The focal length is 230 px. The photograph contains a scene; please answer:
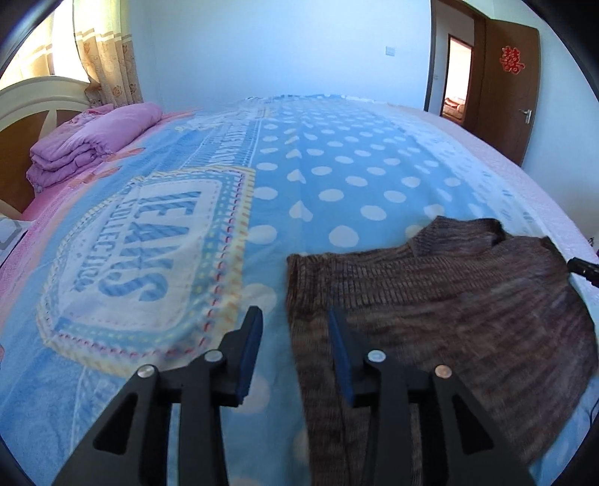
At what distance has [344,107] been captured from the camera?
0.710 meters

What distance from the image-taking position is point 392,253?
0.199 metres

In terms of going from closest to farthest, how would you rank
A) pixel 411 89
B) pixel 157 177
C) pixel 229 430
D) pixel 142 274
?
pixel 229 430 < pixel 142 274 < pixel 157 177 < pixel 411 89

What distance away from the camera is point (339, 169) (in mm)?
323

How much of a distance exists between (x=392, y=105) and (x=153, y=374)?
1.231 meters

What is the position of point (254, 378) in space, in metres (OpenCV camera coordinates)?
(-0.024, 0.078, 0.128)

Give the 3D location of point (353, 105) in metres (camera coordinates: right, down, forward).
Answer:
(0.246, -0.605, 0.758)

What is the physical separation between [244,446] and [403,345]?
0.400ft

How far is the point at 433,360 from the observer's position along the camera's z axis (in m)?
0.125

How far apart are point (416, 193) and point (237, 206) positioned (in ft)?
0.792

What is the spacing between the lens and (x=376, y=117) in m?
0.604

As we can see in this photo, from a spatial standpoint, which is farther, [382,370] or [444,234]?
[444,234]

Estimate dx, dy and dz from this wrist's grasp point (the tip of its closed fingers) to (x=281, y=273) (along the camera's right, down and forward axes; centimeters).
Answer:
(-0.8, -2.0, 5.8)

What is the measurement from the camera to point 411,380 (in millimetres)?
65

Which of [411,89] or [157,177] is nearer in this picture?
[157,177]

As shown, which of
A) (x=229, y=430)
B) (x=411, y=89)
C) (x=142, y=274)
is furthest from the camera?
(x=411, y=89)

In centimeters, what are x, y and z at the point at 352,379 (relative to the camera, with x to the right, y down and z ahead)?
(2.1, 4.3, 6.8)

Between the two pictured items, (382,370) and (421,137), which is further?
(421,137)

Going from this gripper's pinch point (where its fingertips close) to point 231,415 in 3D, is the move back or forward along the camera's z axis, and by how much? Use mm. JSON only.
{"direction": "back", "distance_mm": 20}

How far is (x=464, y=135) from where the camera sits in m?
0.608

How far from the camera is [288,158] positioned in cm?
34.9

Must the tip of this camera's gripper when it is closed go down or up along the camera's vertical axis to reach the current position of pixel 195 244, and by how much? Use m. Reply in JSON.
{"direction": "up", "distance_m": 0.045}

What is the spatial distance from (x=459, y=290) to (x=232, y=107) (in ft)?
3.131

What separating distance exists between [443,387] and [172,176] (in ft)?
1.315

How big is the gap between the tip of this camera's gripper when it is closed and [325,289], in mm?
40

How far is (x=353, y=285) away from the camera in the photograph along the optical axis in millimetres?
167

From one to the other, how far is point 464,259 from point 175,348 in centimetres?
27.1
